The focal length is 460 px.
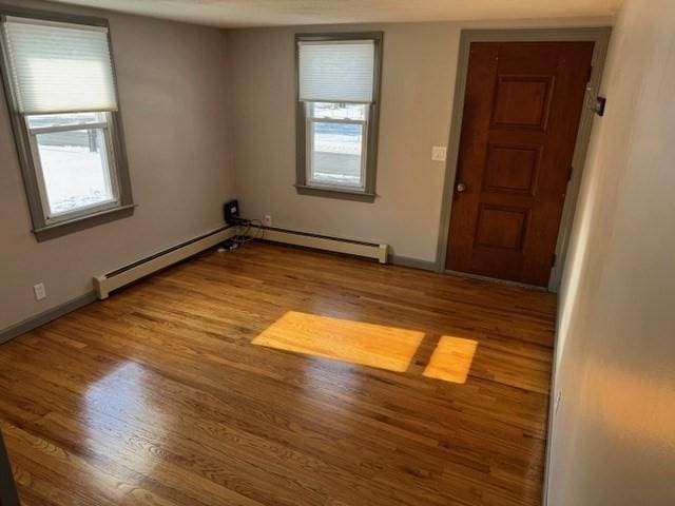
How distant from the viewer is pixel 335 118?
443cm

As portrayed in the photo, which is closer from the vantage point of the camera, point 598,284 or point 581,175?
point 598,284

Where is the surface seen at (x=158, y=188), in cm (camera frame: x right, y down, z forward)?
(-161, -59, 417)

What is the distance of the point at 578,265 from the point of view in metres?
2.49

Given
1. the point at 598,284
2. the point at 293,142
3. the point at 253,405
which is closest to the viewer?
the point at 598,284

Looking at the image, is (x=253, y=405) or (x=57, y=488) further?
(x=253, y=405)

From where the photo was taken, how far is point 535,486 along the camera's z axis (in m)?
2.09

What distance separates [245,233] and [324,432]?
3.25m

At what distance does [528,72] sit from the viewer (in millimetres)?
3623

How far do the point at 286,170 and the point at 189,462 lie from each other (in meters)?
3.24

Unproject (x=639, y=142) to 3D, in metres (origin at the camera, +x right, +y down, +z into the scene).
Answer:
(0.81, -0.30, 1.24)

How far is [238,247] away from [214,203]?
1.74 feet

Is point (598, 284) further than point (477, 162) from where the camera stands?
No

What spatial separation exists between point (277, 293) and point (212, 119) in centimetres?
198

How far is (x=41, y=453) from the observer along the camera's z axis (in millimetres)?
2195

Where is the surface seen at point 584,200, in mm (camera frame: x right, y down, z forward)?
(1597, -337, 2980)

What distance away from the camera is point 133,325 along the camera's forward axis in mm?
3383

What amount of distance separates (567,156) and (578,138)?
0.51 feet

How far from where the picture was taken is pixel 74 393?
262 centimetres

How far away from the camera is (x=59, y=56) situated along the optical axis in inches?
122

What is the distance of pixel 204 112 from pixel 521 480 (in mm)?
4040

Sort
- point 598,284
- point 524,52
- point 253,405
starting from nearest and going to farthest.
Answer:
point 598,284
point 253,405
point 524,52

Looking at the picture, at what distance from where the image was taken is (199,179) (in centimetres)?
463
